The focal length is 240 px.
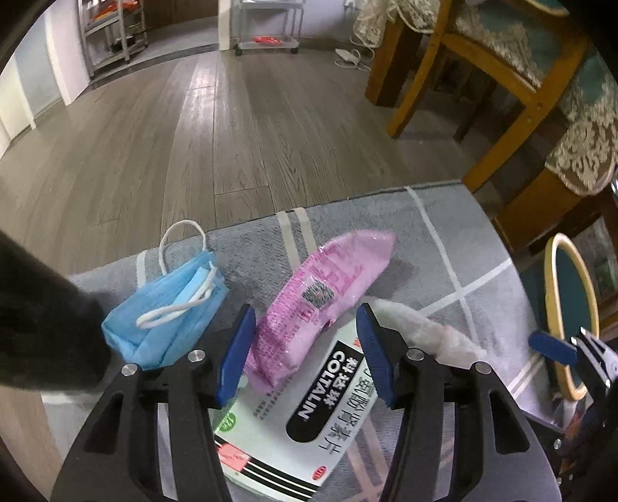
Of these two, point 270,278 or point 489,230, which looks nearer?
point 270,278

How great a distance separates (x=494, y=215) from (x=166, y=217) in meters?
0.922

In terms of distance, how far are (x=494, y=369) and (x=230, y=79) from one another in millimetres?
1106

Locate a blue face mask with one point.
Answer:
(170, 309)

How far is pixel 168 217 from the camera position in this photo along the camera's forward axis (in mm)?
430

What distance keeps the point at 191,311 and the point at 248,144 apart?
53.9 centimetres

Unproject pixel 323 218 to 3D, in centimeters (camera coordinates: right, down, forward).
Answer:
(1.3, -2.8, 18.7)

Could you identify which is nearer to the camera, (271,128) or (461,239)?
(461,239)

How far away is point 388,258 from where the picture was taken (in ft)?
0.441

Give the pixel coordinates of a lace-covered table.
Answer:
(390, 63)

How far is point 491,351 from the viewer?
0.153 meters

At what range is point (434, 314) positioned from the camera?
0.539 ft

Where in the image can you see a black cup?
(35, 321)

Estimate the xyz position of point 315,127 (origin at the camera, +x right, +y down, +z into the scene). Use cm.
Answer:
(2.6, -36.4, 61.9)

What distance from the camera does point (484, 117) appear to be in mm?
1035

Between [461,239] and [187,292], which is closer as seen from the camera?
[187,292]

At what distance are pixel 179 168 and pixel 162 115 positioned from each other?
329 mm

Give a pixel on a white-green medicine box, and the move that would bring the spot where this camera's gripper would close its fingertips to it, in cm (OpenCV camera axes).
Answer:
[309,417], offset (0.2, 5.6, -2.2)

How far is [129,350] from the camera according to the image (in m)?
0.097

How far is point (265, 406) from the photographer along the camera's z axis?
0.108 meters

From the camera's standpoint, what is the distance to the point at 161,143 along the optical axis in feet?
1.726

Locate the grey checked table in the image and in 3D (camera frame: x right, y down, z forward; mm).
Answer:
[444, 239], at (130, -12, 197)

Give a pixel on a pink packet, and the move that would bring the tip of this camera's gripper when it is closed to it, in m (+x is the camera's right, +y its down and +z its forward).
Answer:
(321, 297), offset (0.008, -0.012, -0.008)
